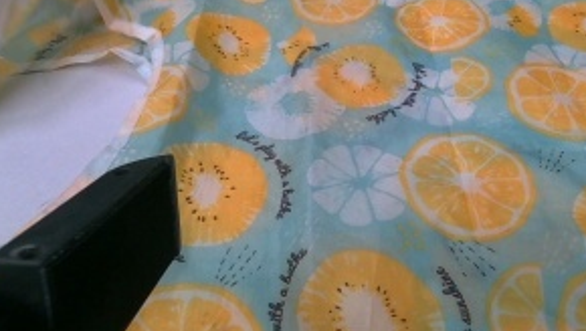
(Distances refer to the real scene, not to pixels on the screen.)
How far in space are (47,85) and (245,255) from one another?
5.94 inches

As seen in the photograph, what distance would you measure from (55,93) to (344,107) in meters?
0.148

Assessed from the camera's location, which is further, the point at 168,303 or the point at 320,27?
the point at 320,27

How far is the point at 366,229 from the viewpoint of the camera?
0.164 m

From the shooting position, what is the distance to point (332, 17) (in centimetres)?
24.3

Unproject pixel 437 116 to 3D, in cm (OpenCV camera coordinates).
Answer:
(6.5, -2.2, 19.1)

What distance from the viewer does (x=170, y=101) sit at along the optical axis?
0.669 feet

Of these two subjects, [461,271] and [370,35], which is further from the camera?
[370,35]

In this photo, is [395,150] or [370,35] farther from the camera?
[370,35]

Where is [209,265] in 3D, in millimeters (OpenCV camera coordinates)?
(-30, 36, 164)

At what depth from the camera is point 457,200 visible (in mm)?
165

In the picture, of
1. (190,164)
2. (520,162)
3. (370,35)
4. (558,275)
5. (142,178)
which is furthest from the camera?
(370,35)

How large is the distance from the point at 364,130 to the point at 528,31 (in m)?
0.111

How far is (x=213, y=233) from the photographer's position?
172mm

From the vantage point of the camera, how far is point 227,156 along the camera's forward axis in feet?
0.634

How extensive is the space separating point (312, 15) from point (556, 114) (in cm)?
13.9

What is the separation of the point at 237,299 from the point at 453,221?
0.083 m

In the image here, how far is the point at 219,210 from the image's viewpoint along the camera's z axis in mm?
177

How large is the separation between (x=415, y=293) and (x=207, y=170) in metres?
0.098

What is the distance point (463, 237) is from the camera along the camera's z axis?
0.511ft

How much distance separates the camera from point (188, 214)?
178 millimetres

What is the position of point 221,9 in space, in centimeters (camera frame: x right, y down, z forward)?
(-4.1, -9.1, 25.5)

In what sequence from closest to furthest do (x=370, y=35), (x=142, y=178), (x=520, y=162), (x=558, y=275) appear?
(x=142, y=178) < (x=558, y=275) < (x=520, y=162) < (x=370, y=35)
